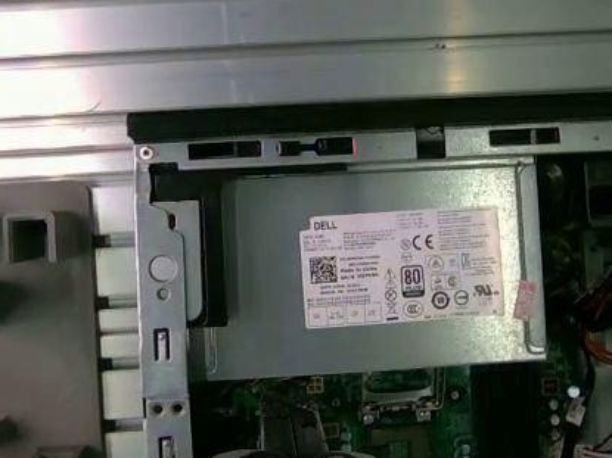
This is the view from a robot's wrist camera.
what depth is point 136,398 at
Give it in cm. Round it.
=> 37 cm
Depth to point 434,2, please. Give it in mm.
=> 388 mm
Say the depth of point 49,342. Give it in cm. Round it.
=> 36 cm
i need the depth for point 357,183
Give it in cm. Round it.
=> 22 cm
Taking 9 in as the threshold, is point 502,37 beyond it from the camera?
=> Yes
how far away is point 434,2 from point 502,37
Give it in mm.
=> 51 mm
